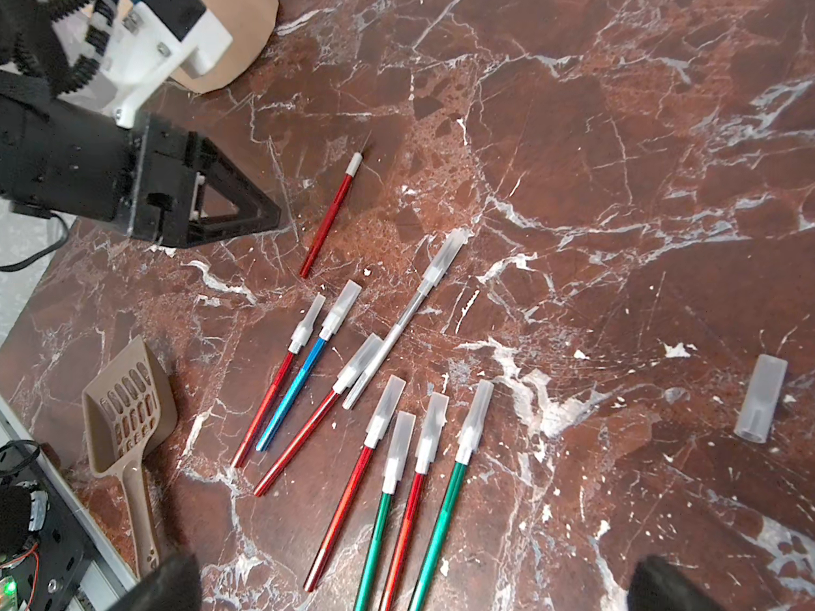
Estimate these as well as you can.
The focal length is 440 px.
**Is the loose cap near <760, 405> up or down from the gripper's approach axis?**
Move the gripper down.

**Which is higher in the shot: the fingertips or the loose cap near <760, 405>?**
The loose cap near <760, 405> is higher in the shot.

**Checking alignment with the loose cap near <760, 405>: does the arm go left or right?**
My answer: right.

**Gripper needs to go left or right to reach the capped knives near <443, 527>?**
I'm going with right.

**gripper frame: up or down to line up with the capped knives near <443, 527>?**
Move down.

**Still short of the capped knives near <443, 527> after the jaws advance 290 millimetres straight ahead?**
No.

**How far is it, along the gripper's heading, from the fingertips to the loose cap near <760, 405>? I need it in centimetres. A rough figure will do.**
About 11 centimetres, forward only.

